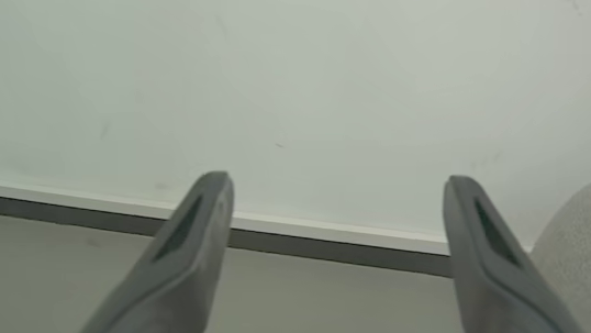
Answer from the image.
Between the point at [18, 78] and the point at [22, 53], how far is it (inches)? -> About 1.7 in.
Measure how far the point at [87, 35] and the point at [372, 185] are from each other. [inches] -> Close to 17.7 in.
Find the distance between the point at [189, 24] and the point at [359, 87]. [inches] -> I get 9.4 in.
Give me the range from the camera to the point at [18, 78]. [inches] -> The depth is 32.9 in.
Can you tell how far the point at [22, 53] is from the camera (inches)? -> Approximately 31.9 in.
How far is the point at [87, 35] from me, looking through this camera (inches)? -> The camera is 30.2 in from the point at [87, 35].
